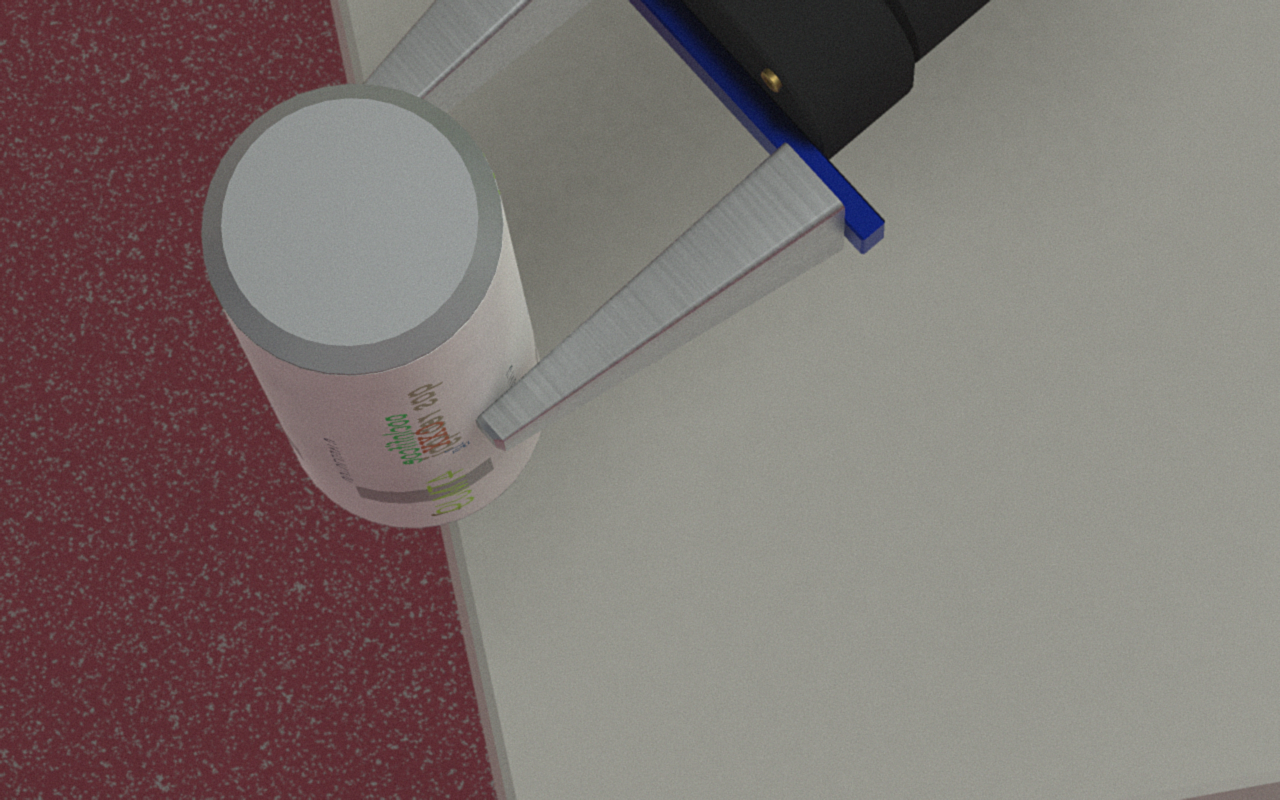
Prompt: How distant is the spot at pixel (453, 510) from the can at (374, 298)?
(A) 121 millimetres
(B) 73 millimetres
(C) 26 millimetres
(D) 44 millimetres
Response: (A) 121 millimetres

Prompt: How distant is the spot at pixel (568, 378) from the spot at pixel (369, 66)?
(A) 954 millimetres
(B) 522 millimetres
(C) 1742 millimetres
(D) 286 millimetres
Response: (D) 286 millimetres

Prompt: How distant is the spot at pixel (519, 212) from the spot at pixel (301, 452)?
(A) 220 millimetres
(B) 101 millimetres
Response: (A) 220 millimetres

